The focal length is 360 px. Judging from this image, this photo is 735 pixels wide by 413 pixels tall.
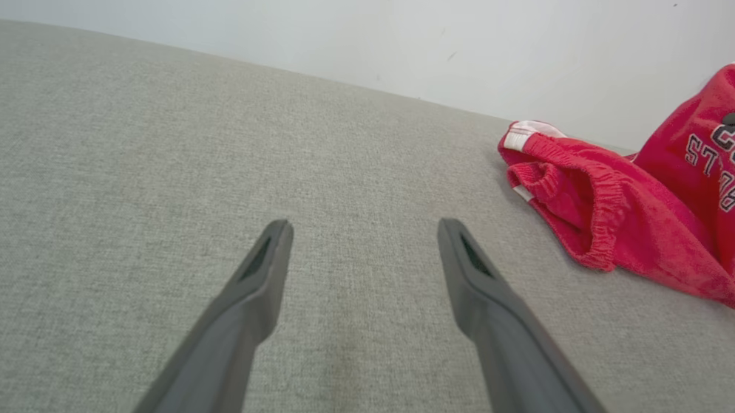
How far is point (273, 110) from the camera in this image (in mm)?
266

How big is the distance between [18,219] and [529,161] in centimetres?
30.2

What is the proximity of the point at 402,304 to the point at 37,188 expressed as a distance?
0.617 ft

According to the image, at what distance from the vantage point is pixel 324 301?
167 millimetres

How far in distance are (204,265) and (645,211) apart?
0.25m

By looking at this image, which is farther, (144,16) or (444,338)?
(144,16)

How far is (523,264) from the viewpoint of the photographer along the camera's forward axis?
216 millimetres

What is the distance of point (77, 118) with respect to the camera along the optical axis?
0.673ft

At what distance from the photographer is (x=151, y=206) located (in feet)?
0.58

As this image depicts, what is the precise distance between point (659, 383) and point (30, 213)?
31.8 cm

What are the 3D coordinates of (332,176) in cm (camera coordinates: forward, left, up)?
(22.6, 2.1, 2.0)

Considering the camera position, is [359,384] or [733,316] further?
[733,316]

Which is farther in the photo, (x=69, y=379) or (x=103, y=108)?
(x=103, y=108)

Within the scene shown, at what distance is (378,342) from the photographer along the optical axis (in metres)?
0.16

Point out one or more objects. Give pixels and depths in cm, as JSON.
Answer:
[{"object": "garment", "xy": [622, 216], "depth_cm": 21.9}]

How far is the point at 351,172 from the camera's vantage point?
233mm

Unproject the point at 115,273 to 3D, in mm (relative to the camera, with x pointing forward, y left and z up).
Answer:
(149, 107, -29)

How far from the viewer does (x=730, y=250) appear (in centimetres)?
22.0
